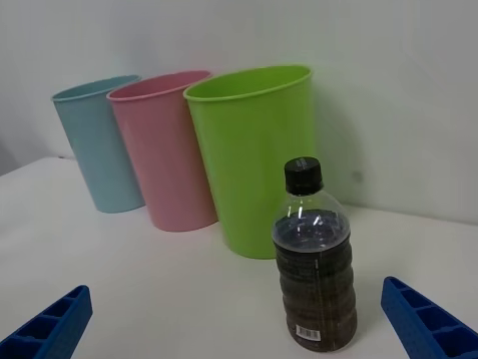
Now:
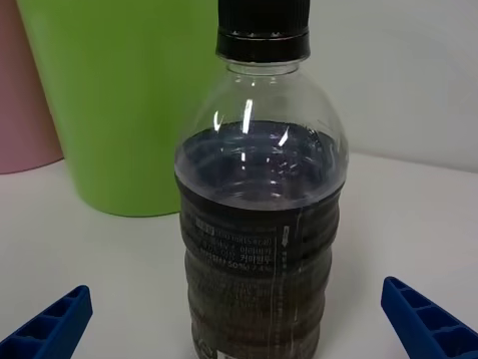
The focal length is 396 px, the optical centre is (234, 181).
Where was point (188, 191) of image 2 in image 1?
[277, 245]
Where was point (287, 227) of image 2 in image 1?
[316, 259]
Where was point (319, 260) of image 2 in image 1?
[338, 276]
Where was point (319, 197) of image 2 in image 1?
[330, 247]
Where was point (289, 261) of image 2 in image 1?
[320, 275]
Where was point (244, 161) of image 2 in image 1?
[298, 231]
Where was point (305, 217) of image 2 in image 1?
[324, 256]
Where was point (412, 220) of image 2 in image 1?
[443, 267]
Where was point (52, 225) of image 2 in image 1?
[213, 262]
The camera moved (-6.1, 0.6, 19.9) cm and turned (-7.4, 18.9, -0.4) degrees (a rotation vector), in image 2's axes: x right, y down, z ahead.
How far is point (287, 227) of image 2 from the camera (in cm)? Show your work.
Match in image 1: (316, 259)
Lens distortion: small
Corrected for the turn = (316, 259) rotated by (7.4, -18.9, 0.4) degrees = (183, 206)
Disparity in x = 183 - 287 = -104 px
Pixels from centre = 183 - 234 = -51 px
Depth = (focal length × move right - pixels from centre × move ahead) / disparity = (396 × (-6.1) - (-51) × 19.9) / (-104) = (-2415.6 - (-1014.9)) / (-104) = -1400.7 / (-104) = 13.5 cm
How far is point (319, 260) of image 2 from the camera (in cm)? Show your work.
Match in image 1: (338, 276)
Lens distortion: small
Corrected for the turn = (338, 276) rotated by (7.4, -18.9, 0.4) degrees = (204, 221)
Disparity in x = 204 - 319 = -115 px
Pixels from centre = 204 - 234 = -30 px
Depth = (focal length × move right - pixels from centre × move ahead) / disparity = (396 × (-6.1) - (-30) × 19.9) / (-115) = (-2415.6 - (-597)) / (-115) = -1818.6 / (-115) = 15.8 cm
